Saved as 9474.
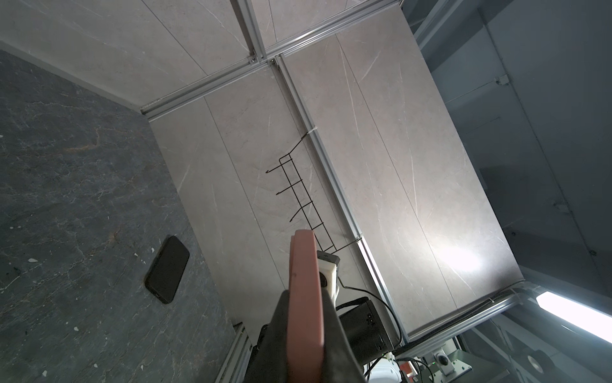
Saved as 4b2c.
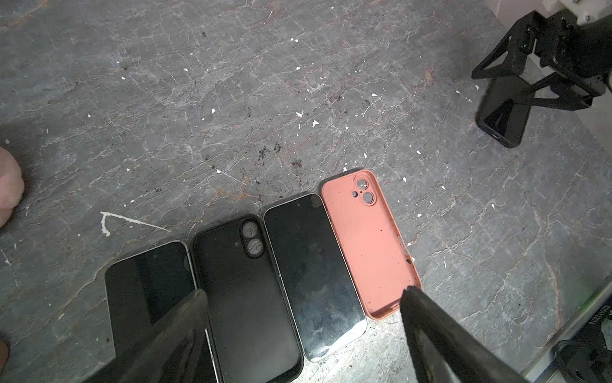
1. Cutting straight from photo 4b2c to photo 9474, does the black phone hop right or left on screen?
left
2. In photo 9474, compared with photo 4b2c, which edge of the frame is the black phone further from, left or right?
right
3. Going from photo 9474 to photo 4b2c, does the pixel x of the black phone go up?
yes
